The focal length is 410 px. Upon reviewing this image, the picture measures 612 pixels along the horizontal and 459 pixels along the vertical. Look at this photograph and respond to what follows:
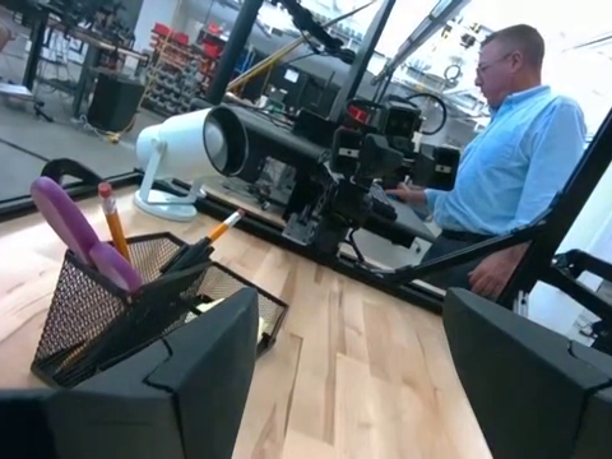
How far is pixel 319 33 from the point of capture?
123.6 centimetres

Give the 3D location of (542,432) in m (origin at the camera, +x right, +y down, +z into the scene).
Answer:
(0.039, 0.033, 0.066)

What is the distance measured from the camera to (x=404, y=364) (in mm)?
520

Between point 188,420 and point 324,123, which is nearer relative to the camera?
point 188,420

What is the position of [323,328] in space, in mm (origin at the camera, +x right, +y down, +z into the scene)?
(22, 125, 522)

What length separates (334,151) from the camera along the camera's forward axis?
579mm

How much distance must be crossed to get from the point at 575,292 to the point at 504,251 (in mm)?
174

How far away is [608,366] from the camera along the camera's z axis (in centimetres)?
6.3

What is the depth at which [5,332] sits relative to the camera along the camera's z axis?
0.311 metres

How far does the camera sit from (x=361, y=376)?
45.5 cm

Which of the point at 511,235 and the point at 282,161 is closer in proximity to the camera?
the point at 511,235

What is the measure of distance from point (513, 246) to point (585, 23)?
152.96 inches

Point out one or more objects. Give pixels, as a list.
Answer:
- orange pencil (112, 219)
- blue shirt (522, 161)

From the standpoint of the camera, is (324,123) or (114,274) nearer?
(114,274)

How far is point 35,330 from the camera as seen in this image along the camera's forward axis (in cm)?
32.4

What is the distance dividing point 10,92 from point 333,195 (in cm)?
374.2

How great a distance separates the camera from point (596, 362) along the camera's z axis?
0.064 metres
